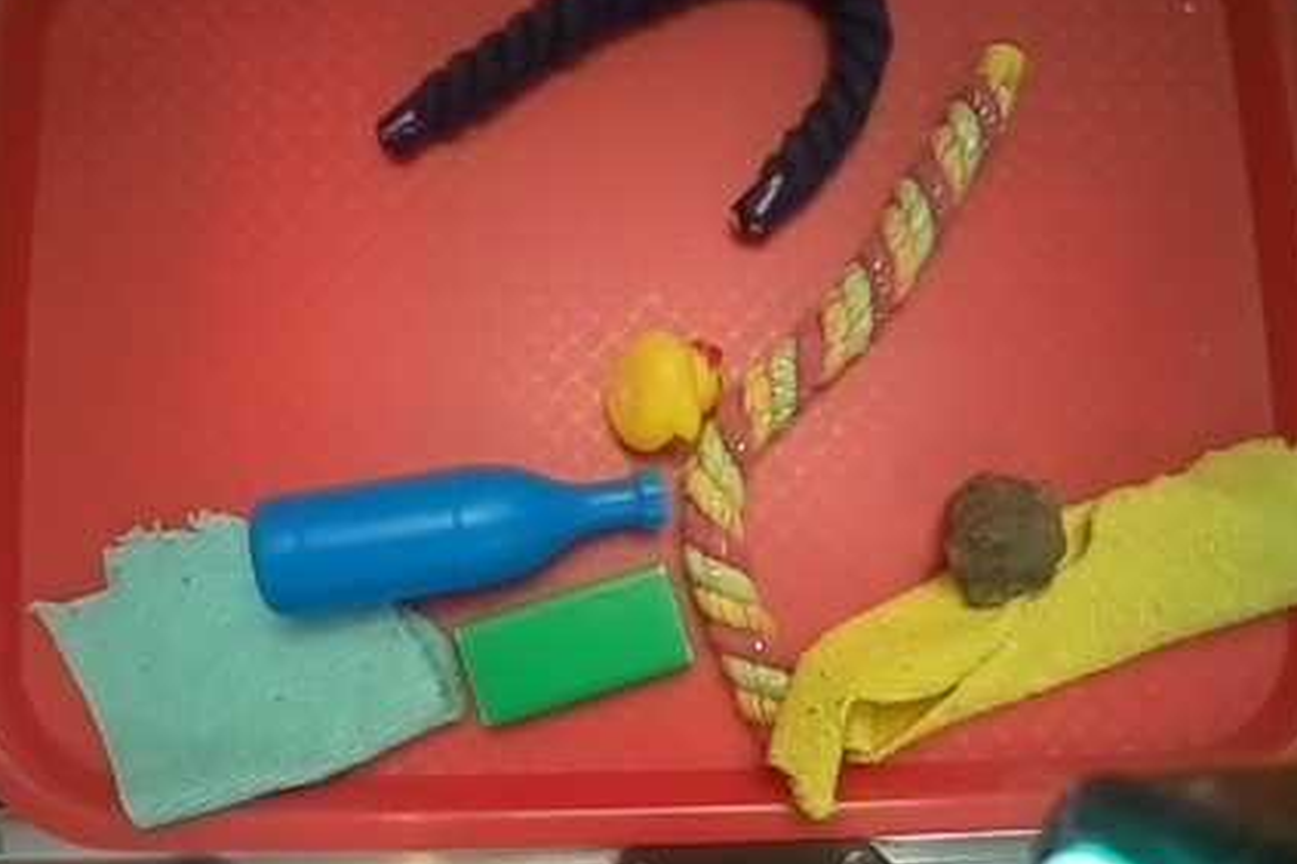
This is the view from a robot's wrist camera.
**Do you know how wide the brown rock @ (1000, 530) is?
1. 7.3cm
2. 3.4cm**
2

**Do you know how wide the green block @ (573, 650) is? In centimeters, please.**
3.0cm

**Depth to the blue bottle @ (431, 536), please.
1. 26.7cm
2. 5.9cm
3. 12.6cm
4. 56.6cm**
1

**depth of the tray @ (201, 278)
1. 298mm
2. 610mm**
1

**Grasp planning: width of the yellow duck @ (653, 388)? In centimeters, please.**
2.9cm

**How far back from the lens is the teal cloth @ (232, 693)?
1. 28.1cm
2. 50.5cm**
1

